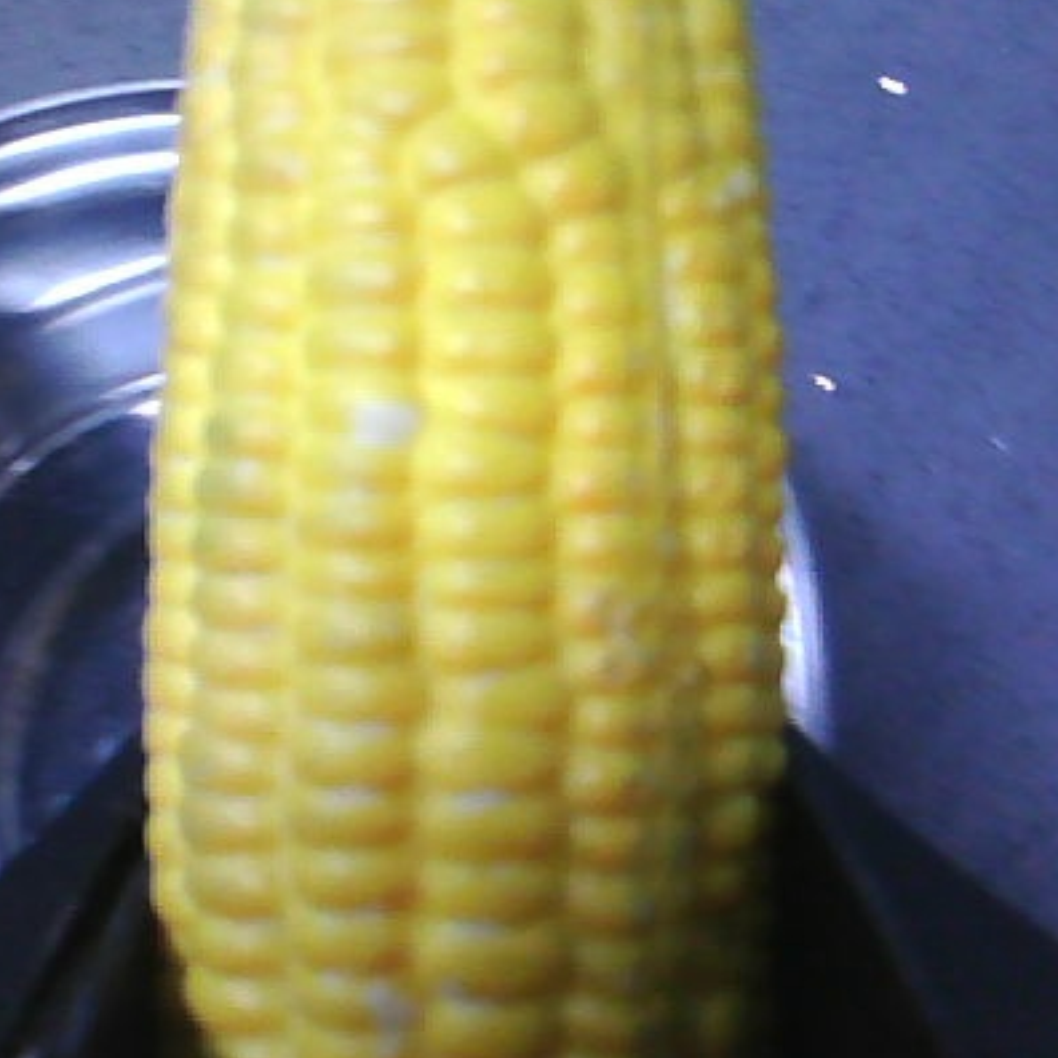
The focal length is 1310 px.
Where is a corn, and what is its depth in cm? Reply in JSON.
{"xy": [460, 736], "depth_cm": 7.2}
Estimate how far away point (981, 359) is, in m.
0.394
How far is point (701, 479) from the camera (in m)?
0.082
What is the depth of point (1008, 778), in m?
0.340
